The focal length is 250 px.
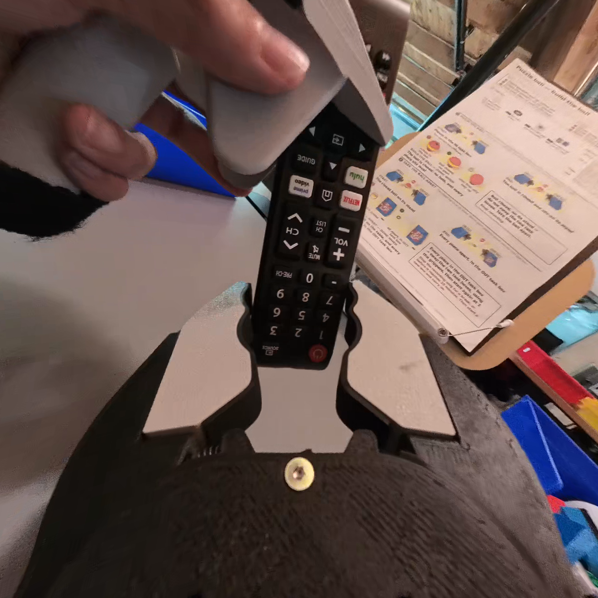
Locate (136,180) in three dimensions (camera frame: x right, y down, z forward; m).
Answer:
(-0.203, -0.149, 0.314)

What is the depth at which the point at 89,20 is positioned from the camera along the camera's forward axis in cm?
7.0

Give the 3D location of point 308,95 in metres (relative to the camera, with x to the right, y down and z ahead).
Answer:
(0.003, -0.067, 0.082)

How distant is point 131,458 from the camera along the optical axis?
0.056 m

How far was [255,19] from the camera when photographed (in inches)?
2.57

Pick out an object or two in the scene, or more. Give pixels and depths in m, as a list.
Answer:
- instruction sheet [478,207]: 0.367 m
- desk [181,259]: 0.264 m
- remote [307,259]: 0.114 m

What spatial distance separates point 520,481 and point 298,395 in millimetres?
195

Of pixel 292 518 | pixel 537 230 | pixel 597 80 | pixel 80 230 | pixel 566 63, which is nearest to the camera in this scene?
pixel 292 518

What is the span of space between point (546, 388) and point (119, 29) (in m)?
1.824

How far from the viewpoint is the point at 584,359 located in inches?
163.41

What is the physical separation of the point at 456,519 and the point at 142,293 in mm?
226

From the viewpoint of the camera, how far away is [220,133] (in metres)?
0.081

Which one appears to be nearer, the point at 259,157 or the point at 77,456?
the point at 77,456

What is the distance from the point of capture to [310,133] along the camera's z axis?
0.102 m

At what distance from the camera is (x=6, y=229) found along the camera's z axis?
3.48 inches

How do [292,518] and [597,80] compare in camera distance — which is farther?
[597,80]

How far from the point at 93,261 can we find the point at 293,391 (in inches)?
7.74

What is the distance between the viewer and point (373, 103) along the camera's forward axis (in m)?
0.091
